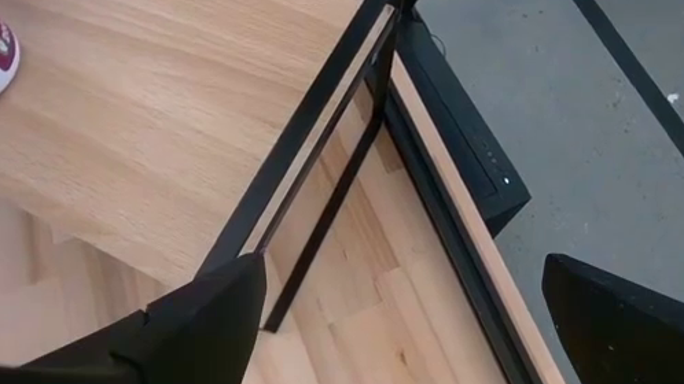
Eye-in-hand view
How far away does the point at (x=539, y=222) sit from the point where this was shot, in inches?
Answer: Depth: 48 inches.
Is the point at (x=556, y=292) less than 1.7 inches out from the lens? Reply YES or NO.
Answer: NO.
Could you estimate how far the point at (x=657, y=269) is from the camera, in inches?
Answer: Maybe 45 inches.
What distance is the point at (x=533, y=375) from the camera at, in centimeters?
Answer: Approximately 31 centimeters.
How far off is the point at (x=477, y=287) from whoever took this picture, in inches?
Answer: About 13 inches from the camera.
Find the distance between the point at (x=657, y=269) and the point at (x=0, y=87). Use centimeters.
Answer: Around 140 centimeters.
